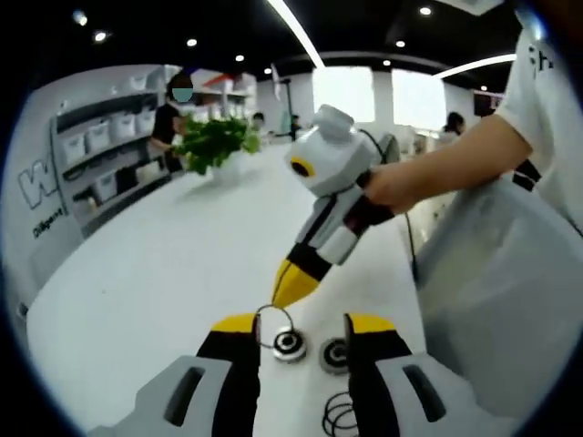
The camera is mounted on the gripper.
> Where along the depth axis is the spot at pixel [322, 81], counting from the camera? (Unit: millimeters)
about 4092 mm
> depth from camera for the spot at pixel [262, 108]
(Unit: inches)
about 179.6 in
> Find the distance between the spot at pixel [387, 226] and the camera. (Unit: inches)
about 15.0 in
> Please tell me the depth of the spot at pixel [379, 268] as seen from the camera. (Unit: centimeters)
about 28.3 cm
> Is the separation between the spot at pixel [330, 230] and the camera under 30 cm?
yes
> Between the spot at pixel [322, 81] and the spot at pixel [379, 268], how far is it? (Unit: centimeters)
about 542.1 cm
